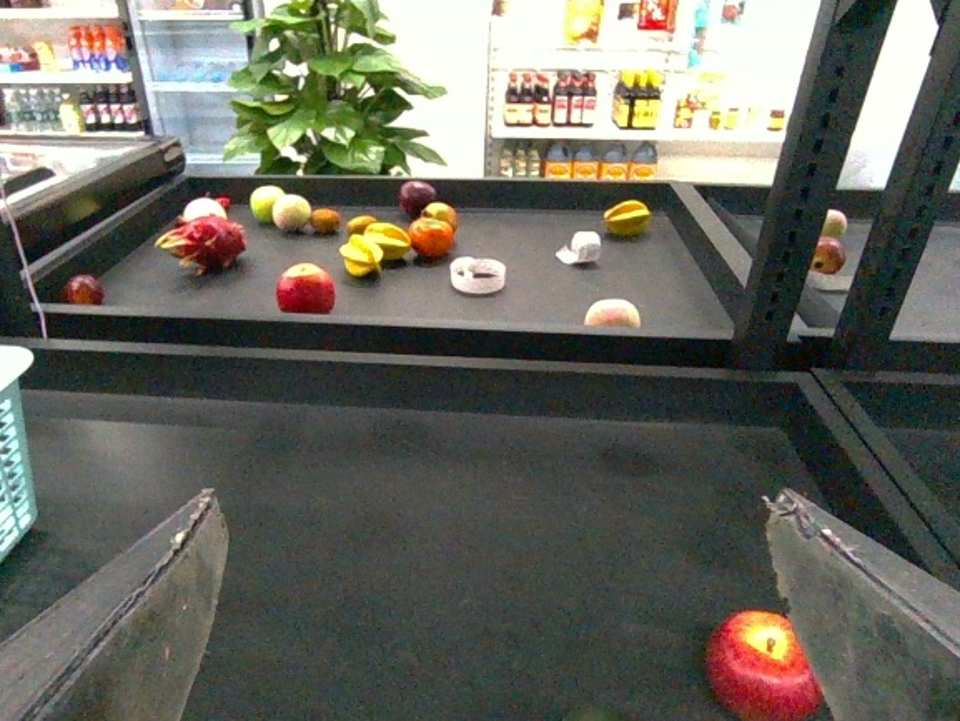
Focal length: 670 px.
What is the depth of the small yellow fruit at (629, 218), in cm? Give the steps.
Real size ≈ 9.0 cm
Endpoints: (604, 218), (649, 218)
Size in pixels = 649 - 604 = 45 px
Distance from the camera = focal length × real size / size in pixels = 670 × 9.0 / 45 = 134.0 cm
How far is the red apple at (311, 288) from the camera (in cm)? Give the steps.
Real size ≈ 9.2 cm
Endpoints: (277, 288), (335, 288)
Size in pixels = 335 - 277 = 58 px
Distance from the camera = focal length × real size / size in pixels = 670 × 9.2 / 58 = 106.3 cm
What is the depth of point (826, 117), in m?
0.662
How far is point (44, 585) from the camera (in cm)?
60.6
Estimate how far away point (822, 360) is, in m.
0.858
